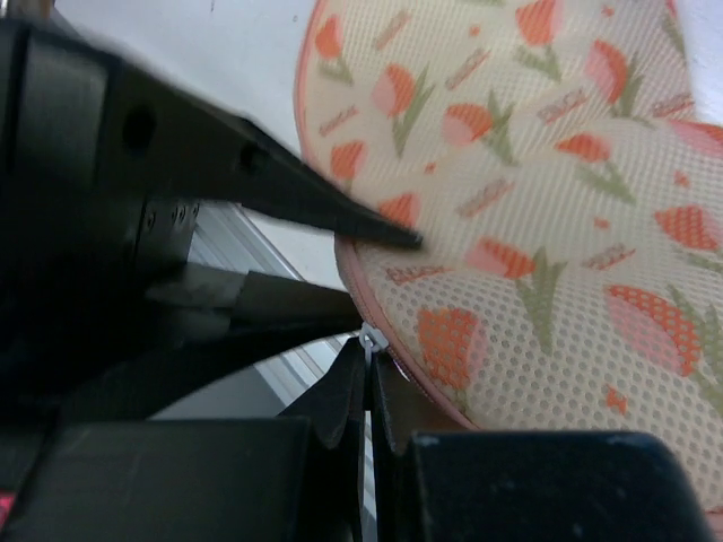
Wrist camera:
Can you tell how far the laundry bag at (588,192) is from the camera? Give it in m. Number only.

0.16

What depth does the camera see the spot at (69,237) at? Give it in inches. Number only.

3

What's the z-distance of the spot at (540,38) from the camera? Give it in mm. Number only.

194

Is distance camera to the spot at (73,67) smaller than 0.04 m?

No.

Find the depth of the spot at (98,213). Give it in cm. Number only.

9

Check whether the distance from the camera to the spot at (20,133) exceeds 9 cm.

No.

